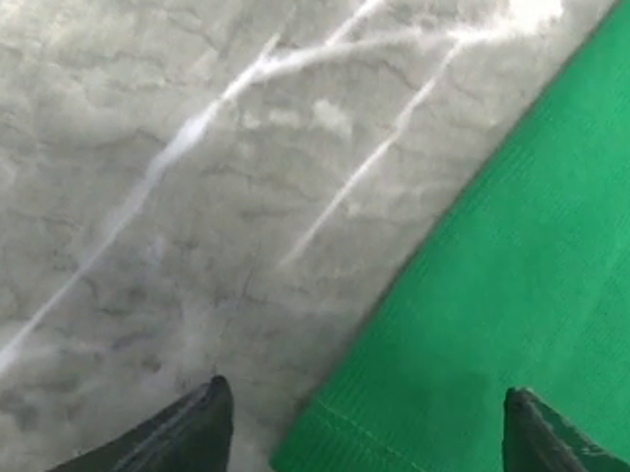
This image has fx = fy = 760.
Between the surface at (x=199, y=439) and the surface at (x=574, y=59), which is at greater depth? surface at (x=574, y=59)
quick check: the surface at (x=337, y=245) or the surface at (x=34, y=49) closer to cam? surface at (x=34, y=49)
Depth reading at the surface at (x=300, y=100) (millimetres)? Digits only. 148
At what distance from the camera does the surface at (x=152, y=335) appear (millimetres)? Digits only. 147
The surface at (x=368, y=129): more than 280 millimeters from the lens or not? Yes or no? no
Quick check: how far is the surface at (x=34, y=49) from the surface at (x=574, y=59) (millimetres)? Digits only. 110
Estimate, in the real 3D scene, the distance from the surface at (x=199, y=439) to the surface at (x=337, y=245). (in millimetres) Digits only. 51
